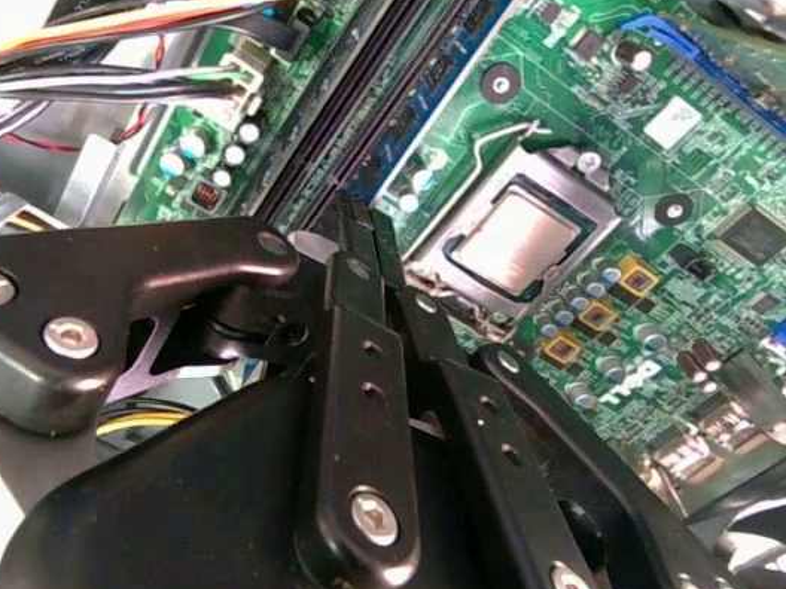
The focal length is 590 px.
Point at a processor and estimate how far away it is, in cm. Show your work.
Location: (512, 238)
Edges: (482, 278), (549, 208)
Size in pixels = √((549 − 482)² + (278 − 208)²) = 97 px
Real size ≈ 3.2 cm
Depth = focal length × real size / size in pixels = 590 × 3.2 / 97 = 19.5 cm
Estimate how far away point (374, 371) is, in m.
0.091
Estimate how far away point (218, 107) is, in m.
0.157
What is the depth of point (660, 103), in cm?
17.6
